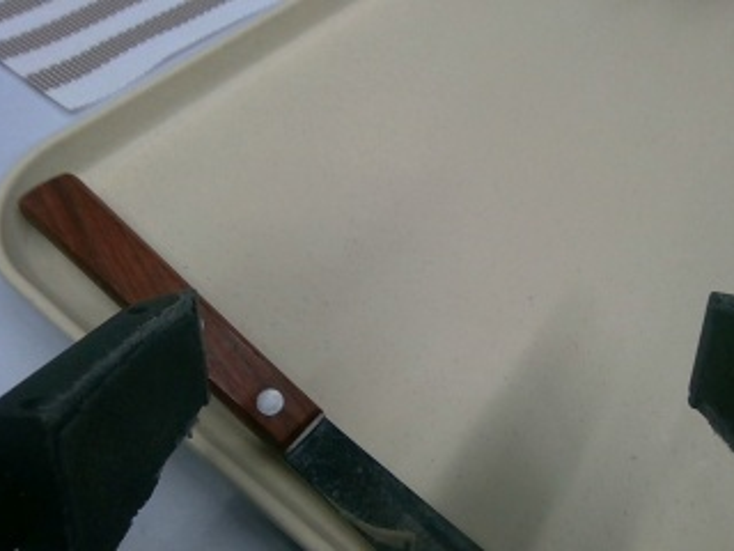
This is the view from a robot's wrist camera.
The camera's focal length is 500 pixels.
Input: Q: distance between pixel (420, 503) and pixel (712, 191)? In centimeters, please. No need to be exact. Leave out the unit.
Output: 15
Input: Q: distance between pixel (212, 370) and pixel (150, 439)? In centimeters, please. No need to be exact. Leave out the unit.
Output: 4
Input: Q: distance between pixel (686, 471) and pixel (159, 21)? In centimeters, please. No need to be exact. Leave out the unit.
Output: 24
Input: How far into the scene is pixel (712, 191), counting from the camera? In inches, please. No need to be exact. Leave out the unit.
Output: 7
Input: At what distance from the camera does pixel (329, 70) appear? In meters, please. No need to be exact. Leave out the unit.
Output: 0.19
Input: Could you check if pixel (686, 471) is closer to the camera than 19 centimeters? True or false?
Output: True
